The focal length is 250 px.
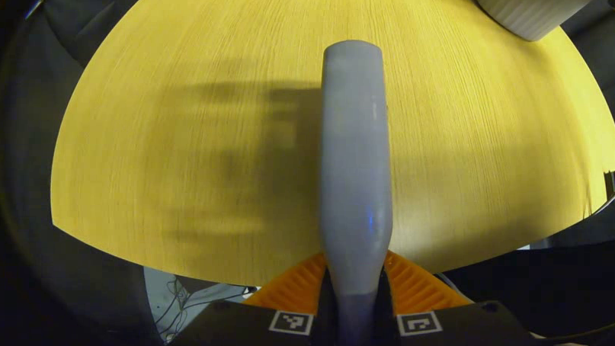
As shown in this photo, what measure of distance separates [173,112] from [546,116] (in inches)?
16.12

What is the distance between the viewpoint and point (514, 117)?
184 mm

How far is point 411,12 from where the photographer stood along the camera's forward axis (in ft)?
0.665

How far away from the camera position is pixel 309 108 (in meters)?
0.182

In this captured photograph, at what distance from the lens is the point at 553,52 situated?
207 mm

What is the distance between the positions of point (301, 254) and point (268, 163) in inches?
2.95

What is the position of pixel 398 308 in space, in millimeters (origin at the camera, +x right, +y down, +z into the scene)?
(33, 64, 80)

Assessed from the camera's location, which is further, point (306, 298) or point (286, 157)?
point (286, 157)

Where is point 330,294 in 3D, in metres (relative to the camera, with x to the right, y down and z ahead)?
(0.007, 0.065, 0.102)

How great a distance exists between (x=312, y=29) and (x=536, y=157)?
0.938ft

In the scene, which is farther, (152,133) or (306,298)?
(152,133)

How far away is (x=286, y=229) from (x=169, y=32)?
25.7 centimetres

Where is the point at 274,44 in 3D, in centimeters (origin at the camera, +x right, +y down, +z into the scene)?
(-3.5, -12.9, 19.2)

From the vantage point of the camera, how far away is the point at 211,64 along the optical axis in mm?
189

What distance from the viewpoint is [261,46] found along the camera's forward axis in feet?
0.629

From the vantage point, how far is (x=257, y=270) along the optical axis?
0.534 ft

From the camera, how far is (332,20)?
19.8 cm

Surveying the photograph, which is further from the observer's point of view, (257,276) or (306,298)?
(257,276)

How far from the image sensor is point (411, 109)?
18.3 cm

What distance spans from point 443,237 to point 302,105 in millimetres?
163

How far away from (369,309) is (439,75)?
0.734ft
